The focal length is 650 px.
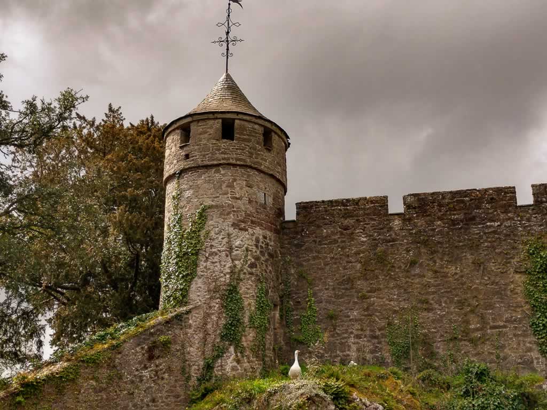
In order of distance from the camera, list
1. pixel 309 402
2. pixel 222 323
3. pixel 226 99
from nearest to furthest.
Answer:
pixel 309 402
pixel 222 323
pixel 226 99

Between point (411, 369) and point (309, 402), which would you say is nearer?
point (309, 402)

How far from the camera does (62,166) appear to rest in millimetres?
21031

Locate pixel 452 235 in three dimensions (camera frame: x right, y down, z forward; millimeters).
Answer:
(4682, 805, 17156)

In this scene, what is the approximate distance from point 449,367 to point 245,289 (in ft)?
17.5

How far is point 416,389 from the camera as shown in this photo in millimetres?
15031

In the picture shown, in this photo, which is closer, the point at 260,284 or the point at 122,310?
the point at 260,284

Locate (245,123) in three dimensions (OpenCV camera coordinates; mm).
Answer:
(-761, -2210, 17766)

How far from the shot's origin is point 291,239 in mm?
17891

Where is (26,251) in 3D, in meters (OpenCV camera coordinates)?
(-6.35, 1.20, 16.88)

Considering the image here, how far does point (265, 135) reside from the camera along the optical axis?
1842 cm

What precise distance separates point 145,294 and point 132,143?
5.33 meters

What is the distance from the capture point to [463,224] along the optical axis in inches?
675

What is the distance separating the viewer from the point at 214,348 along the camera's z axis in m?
15.4

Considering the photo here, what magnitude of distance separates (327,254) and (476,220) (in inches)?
158

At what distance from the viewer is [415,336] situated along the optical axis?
16.5 meters

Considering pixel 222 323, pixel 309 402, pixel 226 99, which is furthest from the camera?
pixel 226 99

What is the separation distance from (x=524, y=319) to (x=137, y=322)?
940cm

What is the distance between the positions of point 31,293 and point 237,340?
8.32 meters

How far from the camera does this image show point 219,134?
17.6m

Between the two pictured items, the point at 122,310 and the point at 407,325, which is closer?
the point at 407,325

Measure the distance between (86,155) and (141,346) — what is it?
34.9 ft

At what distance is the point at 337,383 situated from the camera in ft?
42.9
